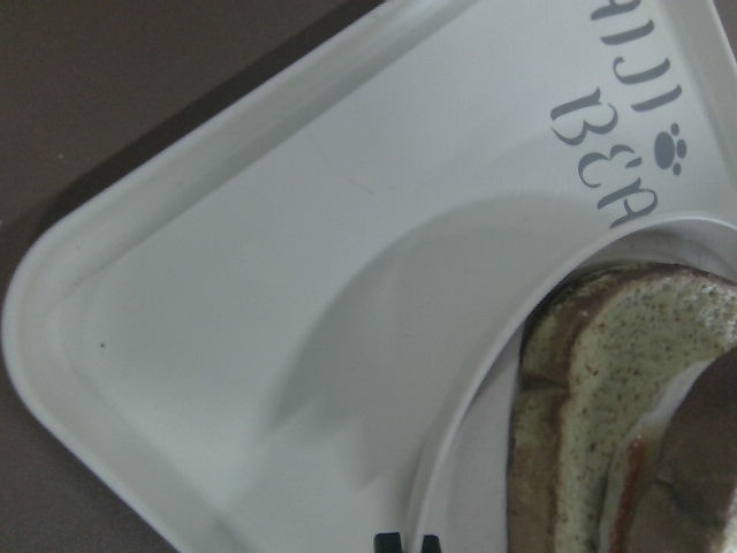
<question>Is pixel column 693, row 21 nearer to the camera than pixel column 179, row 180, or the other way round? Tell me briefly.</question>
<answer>Looks like pixel column 179, row 180.</answer>
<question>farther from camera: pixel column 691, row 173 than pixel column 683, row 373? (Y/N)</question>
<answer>Y</answer>
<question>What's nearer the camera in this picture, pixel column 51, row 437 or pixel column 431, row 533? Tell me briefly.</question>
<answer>Going with pixel column 51, row 437.</answer>
